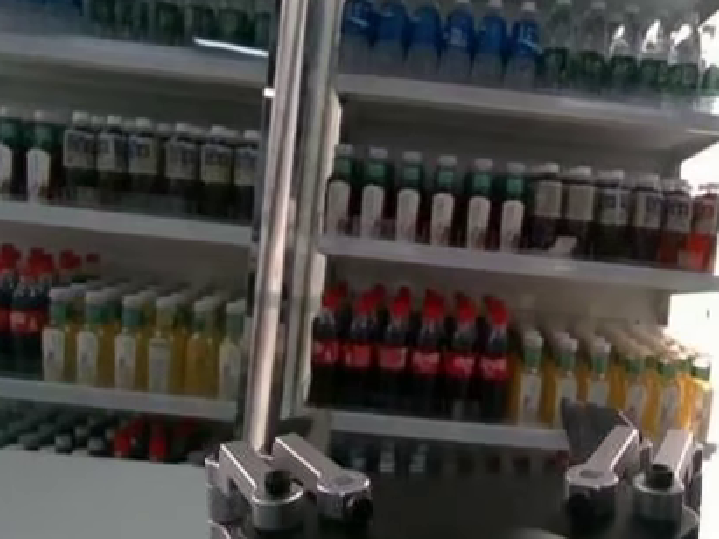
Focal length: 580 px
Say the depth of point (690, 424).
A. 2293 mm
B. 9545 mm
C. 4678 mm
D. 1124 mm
D
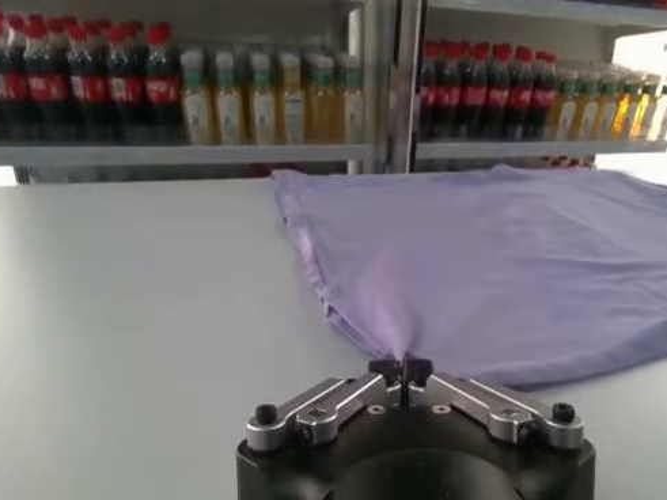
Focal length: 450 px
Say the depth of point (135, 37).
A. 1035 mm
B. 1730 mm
A
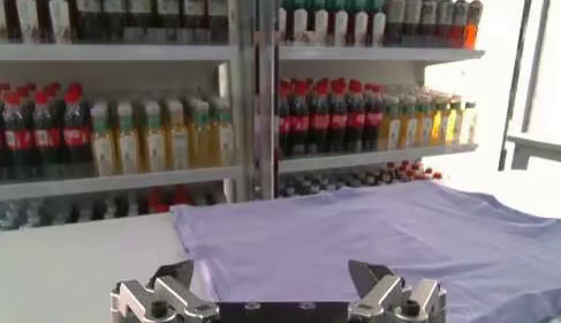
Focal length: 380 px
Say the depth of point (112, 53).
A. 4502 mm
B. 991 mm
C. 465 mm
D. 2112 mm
B
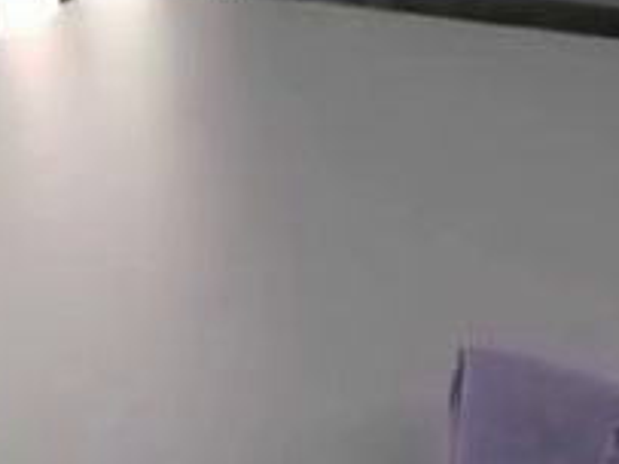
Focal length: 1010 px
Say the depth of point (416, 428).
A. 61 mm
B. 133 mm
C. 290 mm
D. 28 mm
C
